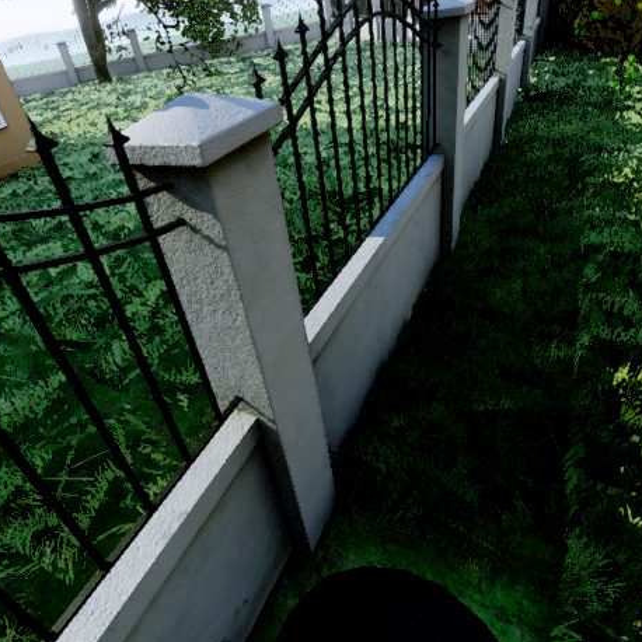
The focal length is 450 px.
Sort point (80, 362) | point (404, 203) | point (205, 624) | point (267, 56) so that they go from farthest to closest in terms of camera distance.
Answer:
point (267, 56)
point (80, 362)
point (404, 203)
point (205, 624)

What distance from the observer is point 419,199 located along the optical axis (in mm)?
4070

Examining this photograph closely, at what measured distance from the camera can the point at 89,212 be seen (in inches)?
287

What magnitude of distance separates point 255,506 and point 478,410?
76.2 inches

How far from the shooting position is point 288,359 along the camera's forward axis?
82.7 inches

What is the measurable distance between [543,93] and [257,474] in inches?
438

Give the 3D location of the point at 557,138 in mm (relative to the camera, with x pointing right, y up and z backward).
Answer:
(4051, 3176, -7738)

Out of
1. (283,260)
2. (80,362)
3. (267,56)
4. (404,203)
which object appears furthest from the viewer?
(267,56)

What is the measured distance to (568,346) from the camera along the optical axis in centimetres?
391

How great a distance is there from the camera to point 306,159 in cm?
782

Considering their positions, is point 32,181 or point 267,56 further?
point 267,56

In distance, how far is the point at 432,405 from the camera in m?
3.61

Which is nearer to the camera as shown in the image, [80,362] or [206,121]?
[206,121]

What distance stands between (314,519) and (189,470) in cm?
112

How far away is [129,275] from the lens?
5.32 m

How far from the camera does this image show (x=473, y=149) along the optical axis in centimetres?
616

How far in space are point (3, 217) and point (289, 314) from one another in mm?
1205

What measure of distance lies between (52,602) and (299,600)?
148 cm

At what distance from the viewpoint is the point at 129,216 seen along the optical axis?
267 inches

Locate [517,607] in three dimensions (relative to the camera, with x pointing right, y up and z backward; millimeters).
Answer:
(1025, -1494, -2535)

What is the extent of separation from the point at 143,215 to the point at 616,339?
3.97 m

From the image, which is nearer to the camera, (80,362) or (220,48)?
(80,362)

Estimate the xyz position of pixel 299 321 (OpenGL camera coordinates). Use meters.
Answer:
(-0.11, 0.00, -2.13)
